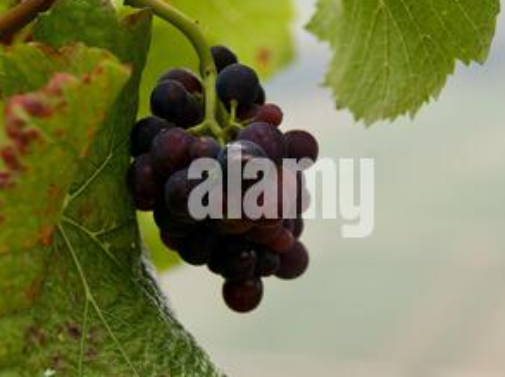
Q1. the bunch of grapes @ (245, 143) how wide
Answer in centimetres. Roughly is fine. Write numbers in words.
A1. seven centimetres

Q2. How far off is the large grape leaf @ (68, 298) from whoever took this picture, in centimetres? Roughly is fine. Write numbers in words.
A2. sixty-six centimetres

